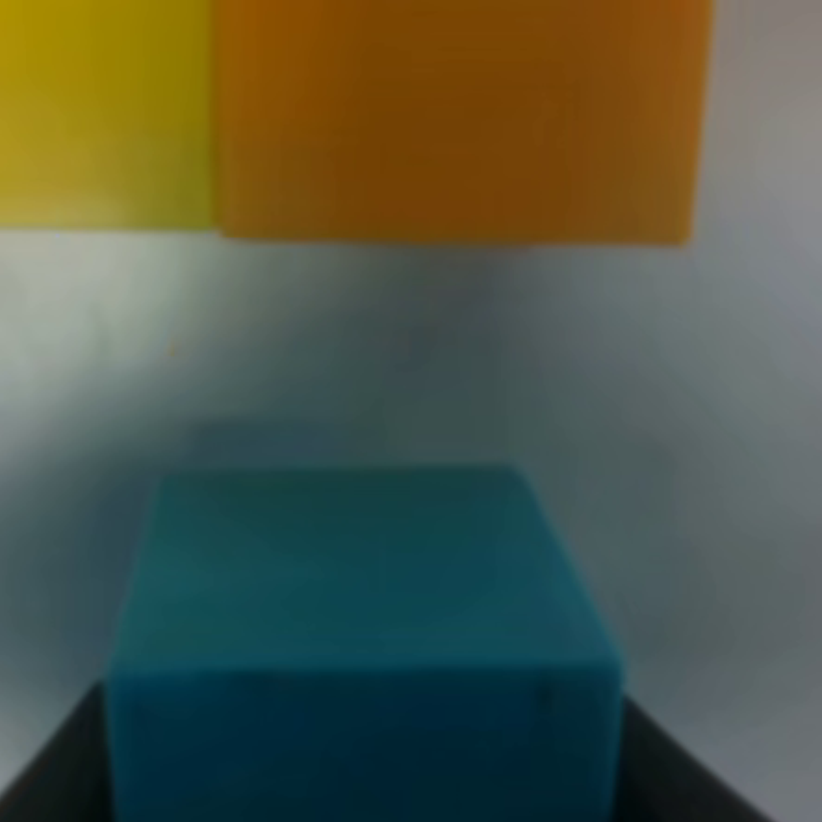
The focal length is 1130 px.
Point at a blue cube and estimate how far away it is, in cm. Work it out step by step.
Location: (366, 633)
Edges: (106, 679), (620, 679)
Apparent size = 620 - 106 = 514 px
Physical size: about 4.1 cm
Depth = focal length * physical size / apparent size = 1130 * 4.1 / 514 = 9.0 cm
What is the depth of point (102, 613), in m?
0.144
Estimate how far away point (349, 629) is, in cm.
9.3
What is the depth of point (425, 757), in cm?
9.0
